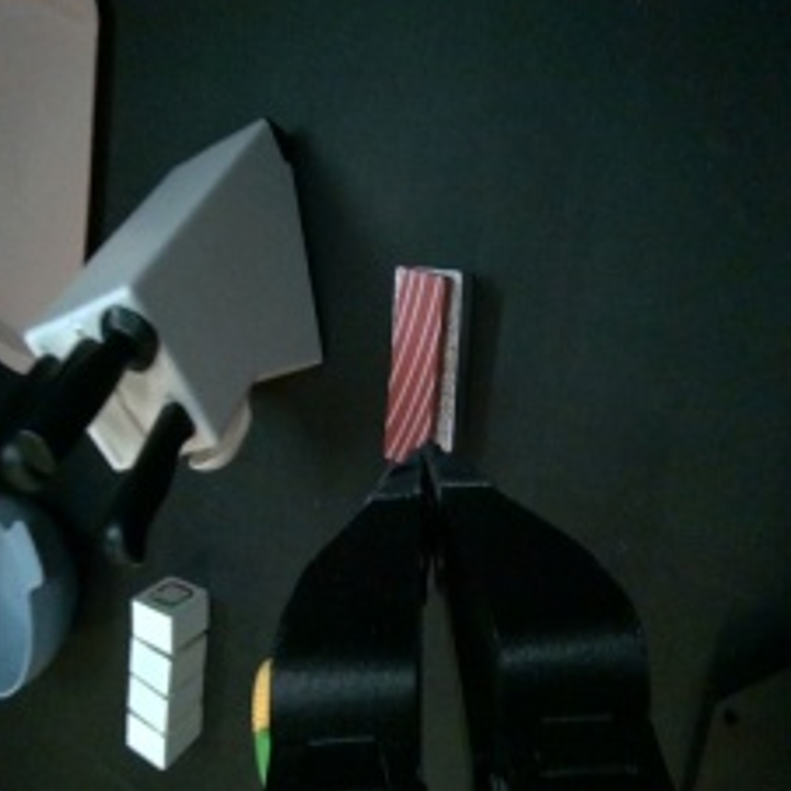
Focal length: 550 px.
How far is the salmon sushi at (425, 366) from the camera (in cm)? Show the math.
Physical size ≈ 3.4 cm
Edge pixels: (392, 364), (458, 368)
Apparent size = √((458 − 392)² + (368 − 364)²) = 66 px
Distance = focal length × physical size / apparent size = 550 × 3.4 / 66 = 28.3 cm
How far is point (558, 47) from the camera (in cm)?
26.6
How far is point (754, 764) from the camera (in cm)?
25.9
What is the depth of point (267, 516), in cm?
37.0
